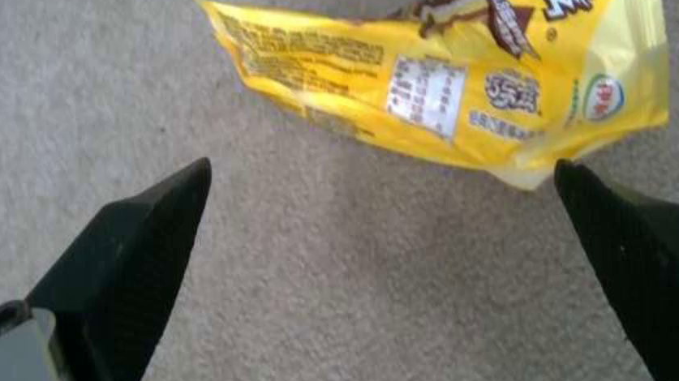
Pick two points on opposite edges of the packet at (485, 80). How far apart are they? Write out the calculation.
True size: about 15.5 cm
Edges: (277, 102), (667, 61)
Size in the image = sqrt((667 - 277)^2 + (102 - 61)^2) = 392 px
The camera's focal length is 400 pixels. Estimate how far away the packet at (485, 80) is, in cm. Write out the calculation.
Depth = focal length * true size / size in the image = 400 * 15.5 / 392 = 15.8 cm
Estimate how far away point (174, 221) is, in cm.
9.5
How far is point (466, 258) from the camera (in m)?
0.171
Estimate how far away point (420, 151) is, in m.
0.178
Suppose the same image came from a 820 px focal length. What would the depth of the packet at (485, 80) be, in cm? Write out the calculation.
Depth = focal length * true size / size in the image = 820 * 15.5 / 392 = 32.4 cm
